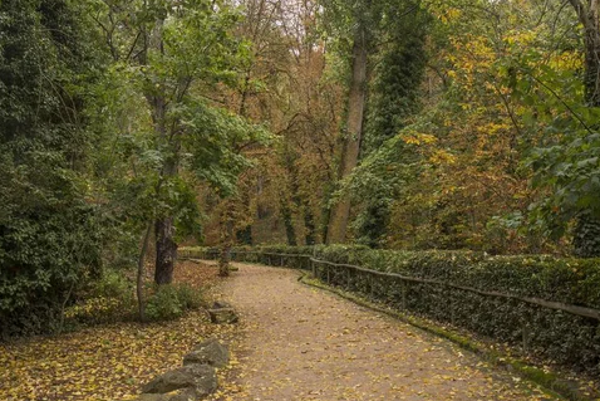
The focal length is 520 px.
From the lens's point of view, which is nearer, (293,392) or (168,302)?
(293,392)

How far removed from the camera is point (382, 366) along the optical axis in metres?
7.81

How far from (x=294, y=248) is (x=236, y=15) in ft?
60.0

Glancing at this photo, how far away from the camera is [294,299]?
595 inches

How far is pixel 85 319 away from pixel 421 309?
23.9 ft

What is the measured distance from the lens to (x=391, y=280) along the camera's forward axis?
1269 centimetres

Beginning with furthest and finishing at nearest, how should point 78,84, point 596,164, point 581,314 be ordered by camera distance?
point 78,84 → point 581,314 → point 596,164

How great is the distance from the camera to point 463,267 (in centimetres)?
941

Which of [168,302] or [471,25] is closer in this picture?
[168,302]

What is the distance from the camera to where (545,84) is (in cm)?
463

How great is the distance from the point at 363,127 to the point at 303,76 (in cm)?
443

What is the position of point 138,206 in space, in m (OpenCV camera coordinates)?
(-3.20, 0.12, 10.27)

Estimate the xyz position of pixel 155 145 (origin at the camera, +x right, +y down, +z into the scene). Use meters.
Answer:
(-2.94, -1.12, 10.48)

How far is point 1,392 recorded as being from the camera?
276 inches

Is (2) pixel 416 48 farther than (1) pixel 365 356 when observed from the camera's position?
Yes

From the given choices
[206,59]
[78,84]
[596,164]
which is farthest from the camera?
[78,84]

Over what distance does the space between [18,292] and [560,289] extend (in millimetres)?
9245

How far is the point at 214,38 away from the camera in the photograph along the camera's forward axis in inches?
411

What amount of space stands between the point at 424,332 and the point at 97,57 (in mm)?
10829

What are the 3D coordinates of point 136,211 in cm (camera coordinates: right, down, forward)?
(-327, 22, 1035)

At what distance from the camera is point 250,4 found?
75.3 feet

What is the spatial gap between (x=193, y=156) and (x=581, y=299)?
829 cm

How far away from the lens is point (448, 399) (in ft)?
20.2
